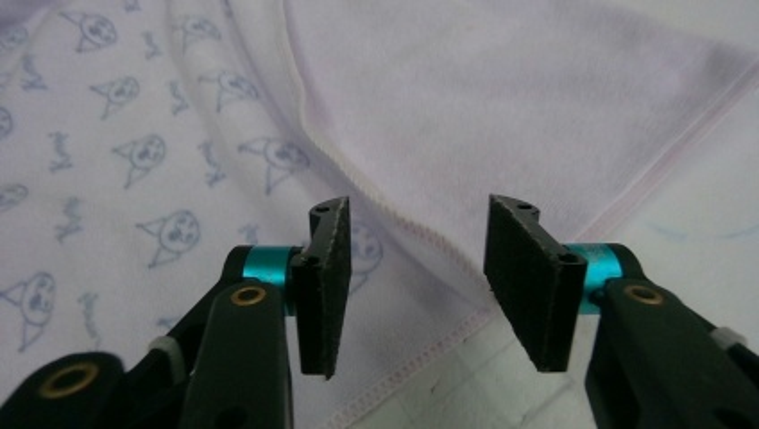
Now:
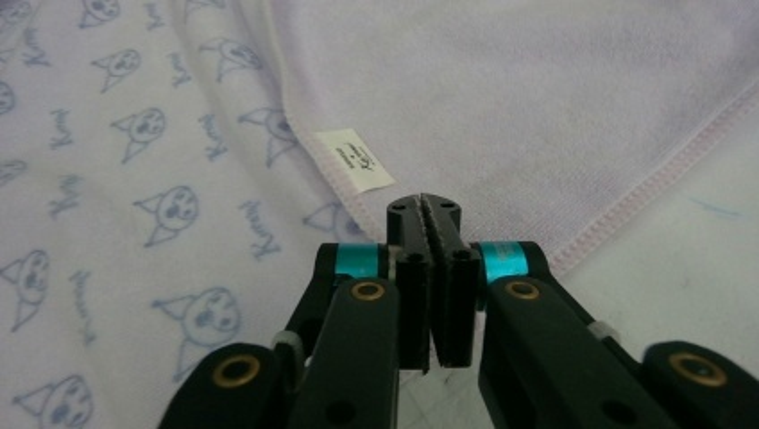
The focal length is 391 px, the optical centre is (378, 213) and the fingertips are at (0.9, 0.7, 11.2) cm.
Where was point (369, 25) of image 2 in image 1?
[359, 60]
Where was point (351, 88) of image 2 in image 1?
[344, 119]
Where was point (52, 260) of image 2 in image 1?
[58, 282]
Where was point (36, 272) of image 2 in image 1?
[41, 294]
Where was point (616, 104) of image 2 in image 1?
[583, 137]
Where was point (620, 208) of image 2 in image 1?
[589, 233]
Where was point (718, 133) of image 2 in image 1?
[670, 164]
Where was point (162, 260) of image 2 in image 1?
[165, 280]
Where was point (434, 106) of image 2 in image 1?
[421, 137]
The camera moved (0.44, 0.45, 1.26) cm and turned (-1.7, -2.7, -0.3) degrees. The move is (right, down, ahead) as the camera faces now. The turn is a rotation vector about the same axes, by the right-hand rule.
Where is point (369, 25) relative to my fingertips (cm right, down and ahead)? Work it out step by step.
In image 1: (359, 60)
Lens distortion: small
Corrected for the turn = (359, 60) rotated by (1.7, 2.7, 0.3) degrees = (378, 47)
Shift in y = 47 - 25 = 22 px
Pixels from centre = 47 - 213 = -166 px
Depth = (focal length · move down - pixels from centre · move ahead) / shift = (391 · 0.45 - (-166) · 1.26) / 22 = (175.95 - (-209.16)) / 22 = 385.11 / 22 = 17.5 cm
Right of the camera = (x - centre x) · depth / focal length = (369 - 378) · 17.5 / 391 = -0.4 cm
Down from the camera = (y - centre y) · depth / focal length = (25 - 213) · 17.5 / 391 = -8.4 cm
Offset = (right, down, depth) - fingertips = (-0.4, -8.4, 17.5) - (0.9, 0.7, 11.2) = (-1.3, -9.1, 6.3) cm
If I closed now, would that point be between the fingertips? no
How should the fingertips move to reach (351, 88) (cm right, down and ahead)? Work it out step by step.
In image 1: (344, 119)
Lens distortion: small
Corrected for the turn = (344, 119) rotated by (1.7, 2.7, 0.3) degrees = (363, 107)
Shift in y = 107 - 88 = 19 px
Pixels from centre = 107 - 213 = -106 px
Depth = (focal length · move down - pixels from centre · move ahead) / shift = (391 · 0.45 - (-106) · 1.26) / 19 = (175.95 - (-133.56)) / 19 = 309.51 / 19 = 16.3 cm
Right of the camera = (x - centre x) · depth / focal length = (351 - 378) · 16.3 / 391 = -1.1 cm
Down from the camera = (y - centre y) · depth / focal length = (88 - 213) · 16.3 / 391 = -5.2 cm
Offset = (right, down, depth) - fingertips = (-1.1, -5.2, 16.3) - (0.9, 0.7, 11.2) = (-2.0, -5.9, 5.1) cm
If I closed now, would that point be between the fingertips? no
